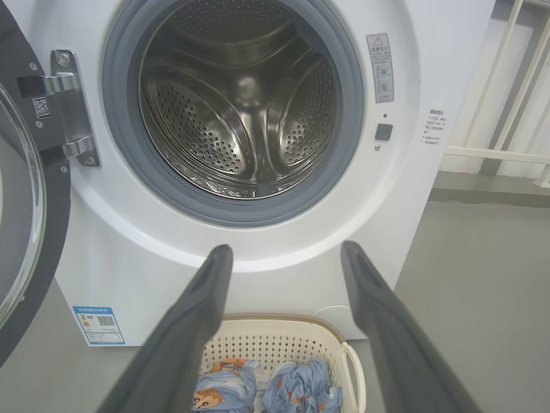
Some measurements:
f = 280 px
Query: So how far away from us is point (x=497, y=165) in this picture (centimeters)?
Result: 151 centimeters
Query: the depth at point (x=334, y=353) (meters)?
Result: 0.47 meters
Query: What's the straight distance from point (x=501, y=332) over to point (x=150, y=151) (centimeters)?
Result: 88 centimeters
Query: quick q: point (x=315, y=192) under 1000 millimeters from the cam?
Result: Yes
